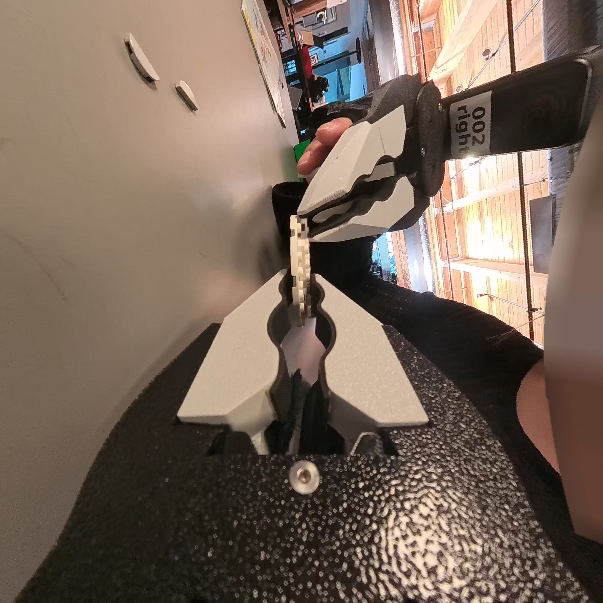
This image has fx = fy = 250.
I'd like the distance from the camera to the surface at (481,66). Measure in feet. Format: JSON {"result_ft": 12.8}
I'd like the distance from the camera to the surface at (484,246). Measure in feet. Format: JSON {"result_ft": 15.6}
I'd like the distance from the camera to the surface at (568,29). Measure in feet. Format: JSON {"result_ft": 5.7}
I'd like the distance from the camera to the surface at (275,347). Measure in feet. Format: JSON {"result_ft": 0.3}
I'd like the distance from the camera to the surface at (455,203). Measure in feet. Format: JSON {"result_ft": 15.7}
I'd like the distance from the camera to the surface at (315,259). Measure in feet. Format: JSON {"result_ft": 1.1}
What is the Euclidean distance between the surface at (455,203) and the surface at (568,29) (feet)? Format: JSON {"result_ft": 10.7}
